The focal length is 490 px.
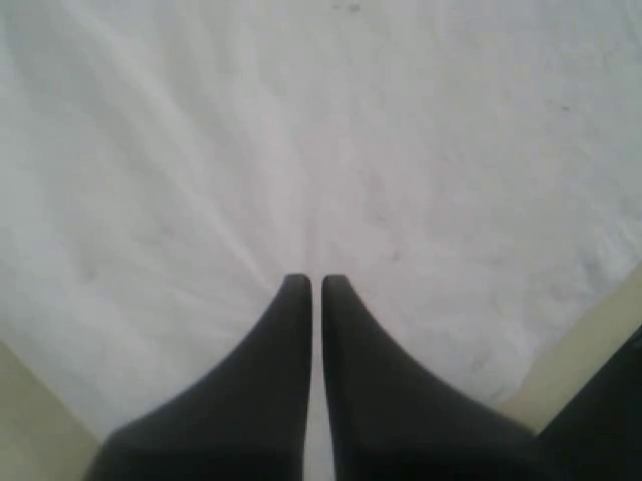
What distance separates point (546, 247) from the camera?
0.267 m

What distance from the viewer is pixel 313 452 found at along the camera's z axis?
8.85 inches

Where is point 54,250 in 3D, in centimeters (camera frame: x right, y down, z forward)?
(-10.2, 1.2, 19.3)

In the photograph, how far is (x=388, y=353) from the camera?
0.081m

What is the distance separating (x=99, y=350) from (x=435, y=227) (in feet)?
0.523

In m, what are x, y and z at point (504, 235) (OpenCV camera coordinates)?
(0.096, 0.009, 0.258)

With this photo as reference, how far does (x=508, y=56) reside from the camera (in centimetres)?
25.3

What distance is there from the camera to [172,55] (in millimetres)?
202

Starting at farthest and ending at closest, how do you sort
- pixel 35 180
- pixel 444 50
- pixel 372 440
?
1. pixel 444 50
2. pixel 35 180
3. pixel 372 440

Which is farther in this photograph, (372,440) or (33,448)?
(33,448)

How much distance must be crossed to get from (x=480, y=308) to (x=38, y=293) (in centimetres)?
20.2

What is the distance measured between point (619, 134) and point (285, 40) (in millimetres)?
195

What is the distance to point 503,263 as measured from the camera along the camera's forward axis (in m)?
0.258

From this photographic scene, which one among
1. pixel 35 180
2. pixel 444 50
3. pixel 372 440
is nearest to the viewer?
pixel 372 440

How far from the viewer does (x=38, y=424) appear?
0.634 feet

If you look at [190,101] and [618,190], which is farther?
[618,190]

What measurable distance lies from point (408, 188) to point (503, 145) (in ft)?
0.191

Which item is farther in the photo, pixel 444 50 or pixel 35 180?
pixel 444 50

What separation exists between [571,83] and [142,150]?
22.1 cm

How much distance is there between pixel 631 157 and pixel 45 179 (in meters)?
0.296

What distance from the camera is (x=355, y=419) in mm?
60

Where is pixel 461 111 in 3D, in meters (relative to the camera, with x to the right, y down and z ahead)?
(0.071, -0.053, 0.246)

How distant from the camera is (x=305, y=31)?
0.717ft
